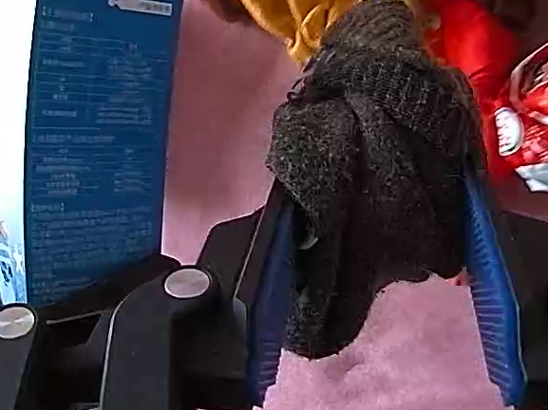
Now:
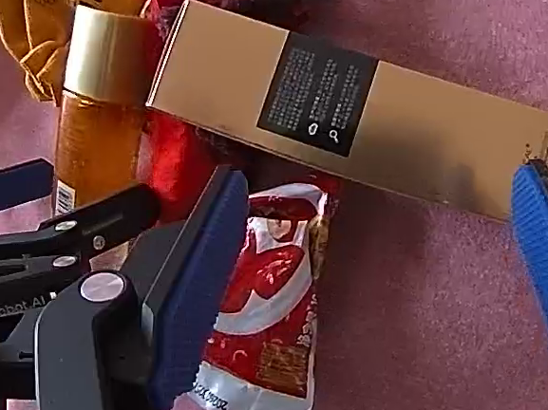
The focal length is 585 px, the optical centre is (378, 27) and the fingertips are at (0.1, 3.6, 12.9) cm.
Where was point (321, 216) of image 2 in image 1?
out of view
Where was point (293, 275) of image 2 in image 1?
out of view
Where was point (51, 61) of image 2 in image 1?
[333, 15]
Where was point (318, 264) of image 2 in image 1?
out of view
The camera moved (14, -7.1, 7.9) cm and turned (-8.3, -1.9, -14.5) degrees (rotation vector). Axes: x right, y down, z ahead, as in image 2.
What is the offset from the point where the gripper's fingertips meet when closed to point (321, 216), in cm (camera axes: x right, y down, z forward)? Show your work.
In image 1: out of view, so can't triangulate
Depth by eye ≈ 19.3 cm
Right of the camera ≈ -2.0 cm
Down from the camera ≈ 6.5 cm
From the fingertips = (right, down, depth) - fingertips = (-2.0, 6.5, 19.3) - (0.1, 3.6, 12.9) = (-2.1, 2.9, 6.4) cm
Is that point where the fingertips would close? no
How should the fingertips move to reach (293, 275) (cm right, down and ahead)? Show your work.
In image 1: out of view, so can't triangulate
Depth by eye ≈ 17.9 cm
Right of the camera ≈ -2.8 cm
Down from the camera ≈ 8.2 cm
From the fingertips = (right, down, depth) - fingertips = (-2.8, 8.2, 17.9) - (0.1, 3.6, 12.9) = (-2.9, 4.6, 5.0) cm
Is that point where the fingertips would close? no
